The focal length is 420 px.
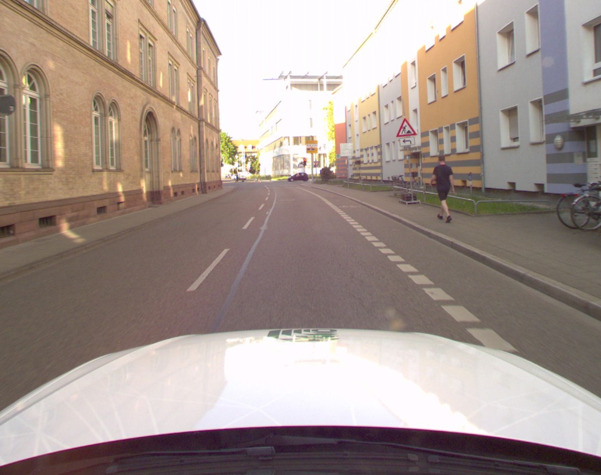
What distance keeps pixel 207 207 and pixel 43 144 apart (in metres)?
9.96

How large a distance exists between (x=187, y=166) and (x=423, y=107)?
16094mm

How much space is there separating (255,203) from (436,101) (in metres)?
10.4

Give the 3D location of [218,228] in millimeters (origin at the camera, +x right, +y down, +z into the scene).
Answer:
(-2286, -281, 11930)

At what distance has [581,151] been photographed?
36.6 feet

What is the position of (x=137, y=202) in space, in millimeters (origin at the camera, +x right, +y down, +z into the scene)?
(-7206, -1556, 18671)

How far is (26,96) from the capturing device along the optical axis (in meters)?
10.7

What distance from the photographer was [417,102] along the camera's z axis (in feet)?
76.7

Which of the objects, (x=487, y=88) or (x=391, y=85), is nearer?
(x=487, y=88)

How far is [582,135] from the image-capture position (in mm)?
11045

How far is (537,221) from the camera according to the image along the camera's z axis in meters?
10.1

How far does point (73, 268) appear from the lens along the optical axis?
7668 millimetres

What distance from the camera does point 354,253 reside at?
25.4ft

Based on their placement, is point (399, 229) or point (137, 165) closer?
point (399, 229)

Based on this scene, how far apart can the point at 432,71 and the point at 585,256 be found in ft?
55.5

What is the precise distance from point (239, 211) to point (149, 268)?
9.82 m

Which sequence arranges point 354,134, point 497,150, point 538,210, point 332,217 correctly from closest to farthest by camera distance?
point 538,210
point 332,217
point 497,150
point 354,134

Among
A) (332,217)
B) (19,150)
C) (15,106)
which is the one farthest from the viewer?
(332,217)

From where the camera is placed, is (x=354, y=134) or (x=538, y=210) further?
(x=354, y=134)

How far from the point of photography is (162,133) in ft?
74.2

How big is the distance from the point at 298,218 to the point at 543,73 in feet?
27.6

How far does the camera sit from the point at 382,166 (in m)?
32.5

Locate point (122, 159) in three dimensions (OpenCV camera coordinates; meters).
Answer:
(-7.26, -3.16, 16.96)
